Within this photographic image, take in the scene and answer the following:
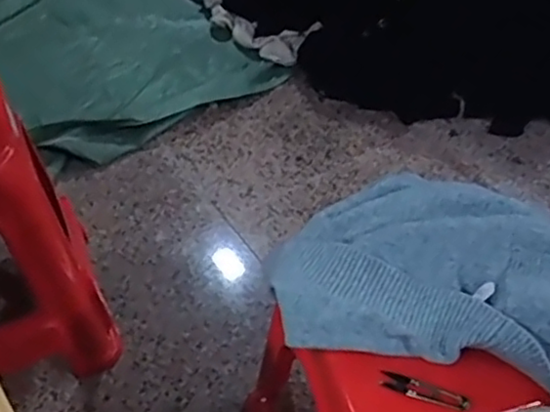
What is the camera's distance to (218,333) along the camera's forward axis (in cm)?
138.3

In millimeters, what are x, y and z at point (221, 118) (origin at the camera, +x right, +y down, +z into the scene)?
(-143, -233, 1815)

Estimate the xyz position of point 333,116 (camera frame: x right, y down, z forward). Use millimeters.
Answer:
(159, -241, 1834)

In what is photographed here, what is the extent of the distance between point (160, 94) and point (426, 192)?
117.5cm

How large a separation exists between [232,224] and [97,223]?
311mm

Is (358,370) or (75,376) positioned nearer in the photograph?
(358,370)

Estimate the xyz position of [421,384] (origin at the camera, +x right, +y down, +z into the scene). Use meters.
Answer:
(0.166, 0.201, 0.759)

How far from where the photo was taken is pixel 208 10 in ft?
6.91

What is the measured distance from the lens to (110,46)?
2.12m

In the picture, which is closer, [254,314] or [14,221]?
[14,221]

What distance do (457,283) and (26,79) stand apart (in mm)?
1461

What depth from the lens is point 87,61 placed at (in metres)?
2.03

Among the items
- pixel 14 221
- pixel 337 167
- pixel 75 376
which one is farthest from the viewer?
pixel 337 167

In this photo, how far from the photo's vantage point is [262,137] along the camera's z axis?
1.77m

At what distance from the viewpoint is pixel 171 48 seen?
6.467 feet

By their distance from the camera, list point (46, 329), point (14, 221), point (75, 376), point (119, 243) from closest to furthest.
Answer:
1. point (14, 221)
2. point (46, 329)
3. point (75, 376)
4. point (119, 243)

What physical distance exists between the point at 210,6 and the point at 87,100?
0.51m

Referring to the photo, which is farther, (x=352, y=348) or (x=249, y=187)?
(x=249, y=187)

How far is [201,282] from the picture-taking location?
1465 mm

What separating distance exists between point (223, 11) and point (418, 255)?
142.0 cm

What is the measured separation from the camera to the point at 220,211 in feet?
5.25

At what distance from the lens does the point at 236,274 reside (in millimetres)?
1475

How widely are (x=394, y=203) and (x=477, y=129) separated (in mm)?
1071
